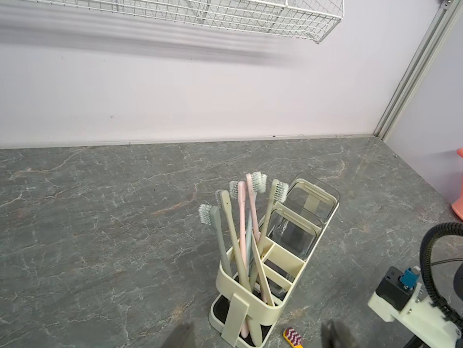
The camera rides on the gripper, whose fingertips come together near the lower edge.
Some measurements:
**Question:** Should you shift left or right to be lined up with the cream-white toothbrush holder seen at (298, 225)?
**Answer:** right

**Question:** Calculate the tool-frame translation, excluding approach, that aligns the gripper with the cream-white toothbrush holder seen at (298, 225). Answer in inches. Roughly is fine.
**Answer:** 3 to the right and 6 down

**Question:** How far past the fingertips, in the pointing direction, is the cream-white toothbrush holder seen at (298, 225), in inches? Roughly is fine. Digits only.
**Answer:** 11

